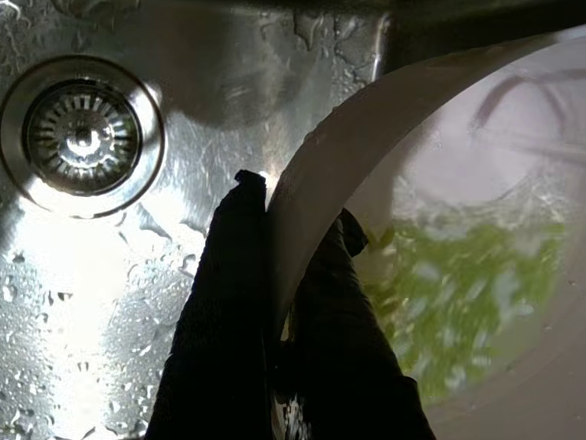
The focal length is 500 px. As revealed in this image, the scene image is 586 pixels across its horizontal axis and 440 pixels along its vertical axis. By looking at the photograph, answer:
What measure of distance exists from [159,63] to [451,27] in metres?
0.215

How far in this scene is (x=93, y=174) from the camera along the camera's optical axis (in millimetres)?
375

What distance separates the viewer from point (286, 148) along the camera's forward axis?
1.402 ft

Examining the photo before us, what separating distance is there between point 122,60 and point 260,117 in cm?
11.8

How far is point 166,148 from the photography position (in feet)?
1.287

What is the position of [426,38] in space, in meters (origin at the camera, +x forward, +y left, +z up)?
(0.410, -0.102, 0.141)

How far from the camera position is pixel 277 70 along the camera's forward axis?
0.413 meters

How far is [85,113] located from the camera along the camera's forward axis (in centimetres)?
36.2

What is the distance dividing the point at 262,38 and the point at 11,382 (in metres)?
0.352

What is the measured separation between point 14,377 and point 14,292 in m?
0.078

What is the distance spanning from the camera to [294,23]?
16.19 inches

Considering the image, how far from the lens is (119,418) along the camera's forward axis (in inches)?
17.08

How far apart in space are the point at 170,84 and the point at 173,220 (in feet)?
0.356

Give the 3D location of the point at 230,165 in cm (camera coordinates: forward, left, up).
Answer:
(41.5, 5.2, 4.5)

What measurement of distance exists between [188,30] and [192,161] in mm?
100

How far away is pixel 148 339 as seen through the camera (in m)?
0.427

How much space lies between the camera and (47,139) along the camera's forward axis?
356 mm

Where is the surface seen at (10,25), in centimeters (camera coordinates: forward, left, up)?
(32.8, 19.7, 13.6)
